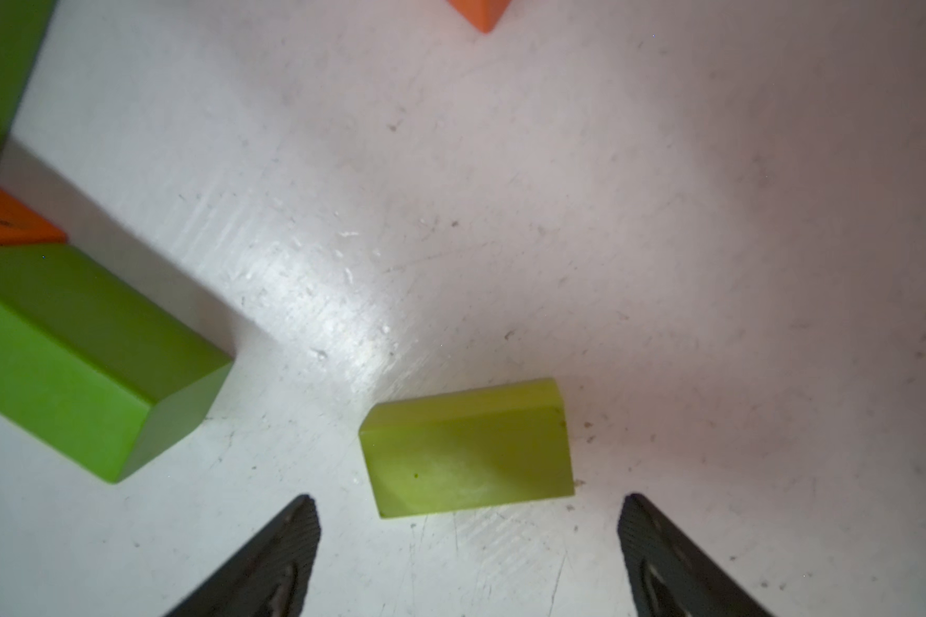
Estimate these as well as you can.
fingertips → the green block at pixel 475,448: 16 mm
